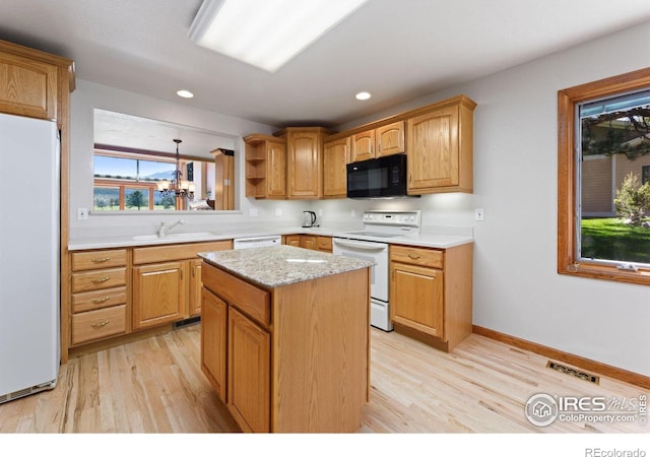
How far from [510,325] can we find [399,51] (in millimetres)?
2406

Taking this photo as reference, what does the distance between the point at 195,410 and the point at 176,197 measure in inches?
122

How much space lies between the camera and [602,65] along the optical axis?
2033mm

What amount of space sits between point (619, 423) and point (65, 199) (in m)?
3.80

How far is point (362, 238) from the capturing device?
2.96m

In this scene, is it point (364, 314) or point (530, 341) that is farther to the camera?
point (530, 341)

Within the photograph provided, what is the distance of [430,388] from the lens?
6.26 feet

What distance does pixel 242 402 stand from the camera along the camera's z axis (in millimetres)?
1396

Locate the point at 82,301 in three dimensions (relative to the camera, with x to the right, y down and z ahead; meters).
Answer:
(-1.89, 0.57, 2.29)

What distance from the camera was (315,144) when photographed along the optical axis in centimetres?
383

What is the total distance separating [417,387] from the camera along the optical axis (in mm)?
1921

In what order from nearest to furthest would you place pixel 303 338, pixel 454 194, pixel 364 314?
pixel 303 338, pixel 364 314, pixel 454 194

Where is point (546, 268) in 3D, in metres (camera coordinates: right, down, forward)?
(1.75, 0.32, 2.31)

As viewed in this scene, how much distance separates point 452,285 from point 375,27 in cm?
199

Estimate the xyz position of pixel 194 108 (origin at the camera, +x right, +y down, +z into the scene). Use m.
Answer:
(-1.49, -1.38, 3.36)

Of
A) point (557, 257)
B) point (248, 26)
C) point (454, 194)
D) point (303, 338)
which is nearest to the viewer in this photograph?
point (303, 338)

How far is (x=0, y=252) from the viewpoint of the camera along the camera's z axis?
172 cm

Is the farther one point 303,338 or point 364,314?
point 364,314

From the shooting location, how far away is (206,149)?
4.28m

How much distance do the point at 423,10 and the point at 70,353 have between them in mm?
3493

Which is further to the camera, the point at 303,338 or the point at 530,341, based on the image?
the point at 530,341

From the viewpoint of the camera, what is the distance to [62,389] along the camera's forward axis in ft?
6.17

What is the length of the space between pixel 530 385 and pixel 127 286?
3.11m
